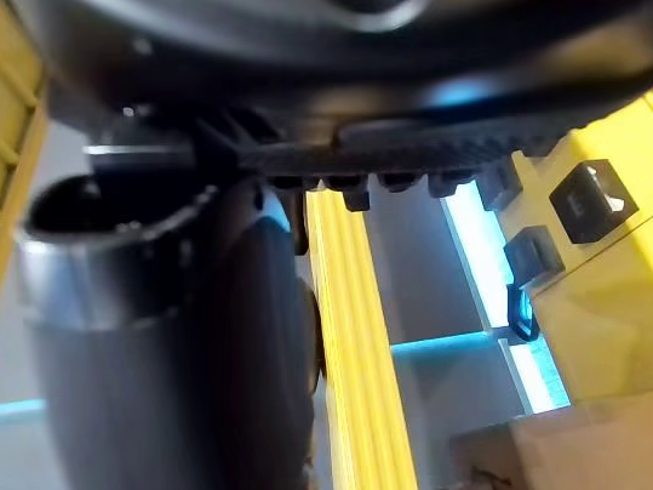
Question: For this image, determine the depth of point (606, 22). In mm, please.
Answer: 48 mm

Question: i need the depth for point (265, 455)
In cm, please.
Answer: 6 cm

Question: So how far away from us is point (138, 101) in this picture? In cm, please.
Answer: 6 cm

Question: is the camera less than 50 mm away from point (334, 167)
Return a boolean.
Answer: False

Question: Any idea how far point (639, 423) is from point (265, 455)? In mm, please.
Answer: 619 mm

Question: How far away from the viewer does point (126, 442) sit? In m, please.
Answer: 0.05 m

